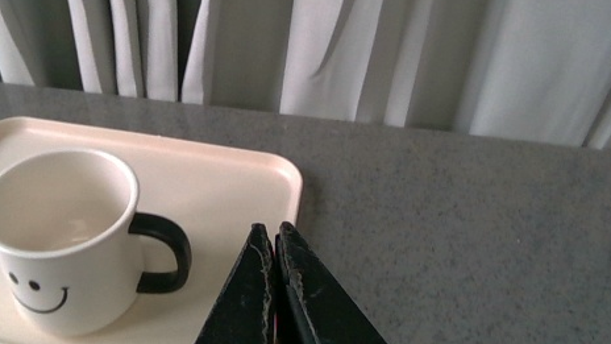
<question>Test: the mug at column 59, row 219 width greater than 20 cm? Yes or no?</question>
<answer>no</answer>
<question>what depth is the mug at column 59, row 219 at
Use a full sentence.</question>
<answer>Seen from the camera, the mug at column 59, row 219 lies at a depth of 358 mm.</answer>
